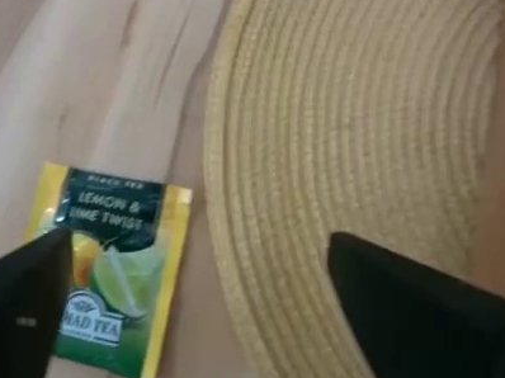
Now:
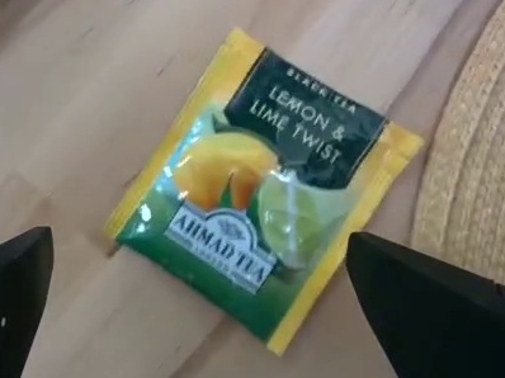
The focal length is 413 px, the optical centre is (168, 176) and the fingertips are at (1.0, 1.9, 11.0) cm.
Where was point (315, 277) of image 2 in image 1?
[157, 317]
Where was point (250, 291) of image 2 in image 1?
[113, 345]
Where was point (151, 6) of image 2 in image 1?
out of view
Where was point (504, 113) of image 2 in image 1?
[238, 149]
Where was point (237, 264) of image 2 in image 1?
[95, 329]
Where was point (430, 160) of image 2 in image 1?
[206, 201]
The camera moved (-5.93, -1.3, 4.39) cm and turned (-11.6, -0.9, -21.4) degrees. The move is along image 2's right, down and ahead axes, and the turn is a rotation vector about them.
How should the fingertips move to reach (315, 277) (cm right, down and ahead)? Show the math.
In image 1: (157, 317)
Lens distortion: small
With the camera's turn undone = (157, 317) rotated by (11.6, 0.9, 21.4) degrees = (130, 219)
Parallax in x = 130 - 315 = -185 px
Pixels from centre = 130 - 168 = -38 px
Depth = (focal length * move right - pixels from centre * move ahead) / parallax = (413 * (-5.93) - (-38) * 4.39) / (-185) = (-2449.09 - (-166.82)) / (-185) = -2282.27 / (-185) = 12.3 cm
Right of the camera = (x - centre x) * depth / focal length = (315 - 168) * 12.3 / 413 = 4.4 cm
Down from the camera = (y - centre y) * depth / focal length = (277 - 176) * 12.3 / 413 = 3.0 cm
From the fingertips = (right, down, depth) - fingertips = (4.4, 3.0, 12.3) - (1.0, 1.9, 11.0) = (3.4, 1.1, 1.3) cm
Would the fingertips close on that exact spot? maybe
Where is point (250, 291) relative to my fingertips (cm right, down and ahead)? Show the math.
In image 1: (113, 345)
Lens distortion: small
With the camera's turn undone = (113, 345) rotated by (11.6, 0.9, 21.4) degrees = (82, 227)
Parallax in x = 82 - 250 = -168 px
Pixels from centre = 82 - 168 = -86 px
Depth = (focal length * move right - pixels from centre * move ahead) / parallax = (413 * (-5.93) - (-86) * 4.39) / (-168) = (-2449.09 - (-377.54)) / (-168) = -2071.55 / (-168) = 12.3 cm
Right of the camera = (x - centre x) * depth / focal length = (250 - 168) * 12.3 / 413 = 2.4 cm
Down from the camera = (y - centre y) * depth / focal length = (291 - 176) * 12.3 / 413 = 3.4 cm
From the fingertips = (right, down, depth) - fingertips = (2.4, 3.4, 12.3) - (1.0, 1.9, 11.0) = (1.4, 1.5, 1.3) cm
Would the fingertips close on that exact spot? no
